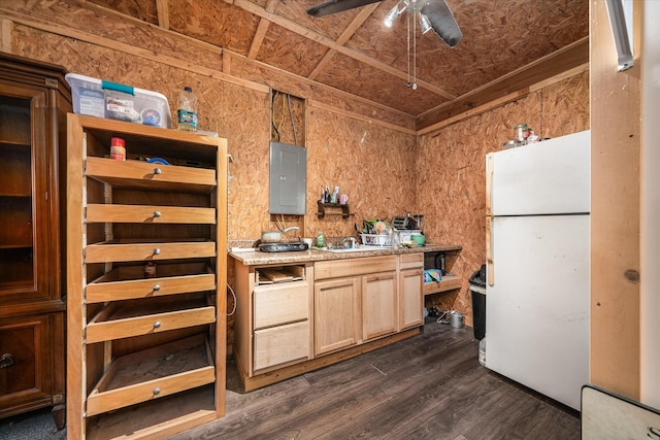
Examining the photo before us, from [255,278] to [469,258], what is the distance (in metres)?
2.44

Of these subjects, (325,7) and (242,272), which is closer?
(325,7)

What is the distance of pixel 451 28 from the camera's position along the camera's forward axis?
58.5 inches

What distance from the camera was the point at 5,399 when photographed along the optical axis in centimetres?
123

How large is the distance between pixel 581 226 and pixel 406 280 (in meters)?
1.33

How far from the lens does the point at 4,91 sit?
4.07 ft

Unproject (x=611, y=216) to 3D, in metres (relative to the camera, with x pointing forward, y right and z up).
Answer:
(0.70, 0.84, 0.01)

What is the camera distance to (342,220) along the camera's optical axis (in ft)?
9.30

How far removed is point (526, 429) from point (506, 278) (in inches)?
35.2

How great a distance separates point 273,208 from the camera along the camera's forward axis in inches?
92.8

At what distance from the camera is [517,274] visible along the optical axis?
5.61 ft

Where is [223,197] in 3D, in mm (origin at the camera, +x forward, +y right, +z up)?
(1423, -647, 138)

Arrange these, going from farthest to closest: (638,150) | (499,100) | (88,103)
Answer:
(499,100)
(88,103)
(638,150)

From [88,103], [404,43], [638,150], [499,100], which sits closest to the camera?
[638,150]

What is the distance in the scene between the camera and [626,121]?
682 mm

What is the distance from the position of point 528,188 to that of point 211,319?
2.28 m

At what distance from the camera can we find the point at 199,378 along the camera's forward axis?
4.58 feet

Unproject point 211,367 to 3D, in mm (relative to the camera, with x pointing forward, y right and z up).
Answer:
(1436, -722, -902)

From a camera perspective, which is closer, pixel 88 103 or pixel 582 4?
pixel 88 103

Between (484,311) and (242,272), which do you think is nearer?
(242,272)

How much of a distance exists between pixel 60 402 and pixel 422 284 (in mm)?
2775

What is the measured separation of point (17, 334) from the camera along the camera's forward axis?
49.7 inches

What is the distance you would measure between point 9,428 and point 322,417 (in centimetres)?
175
